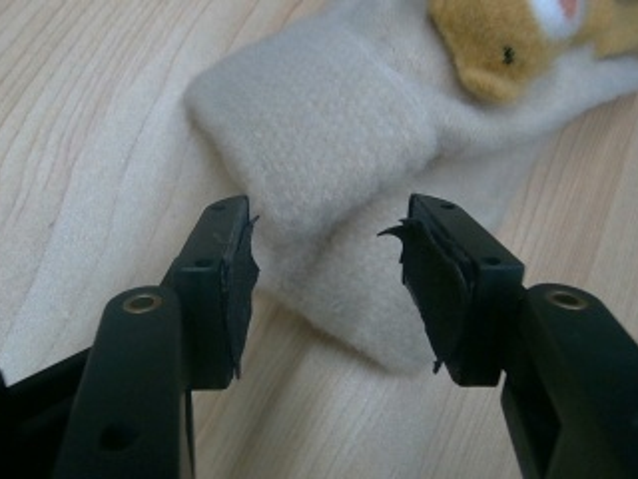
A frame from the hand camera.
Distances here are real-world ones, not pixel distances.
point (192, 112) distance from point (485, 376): 0.122 m
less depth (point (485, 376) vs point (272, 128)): point (485, 376)
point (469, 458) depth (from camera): 0.137 m
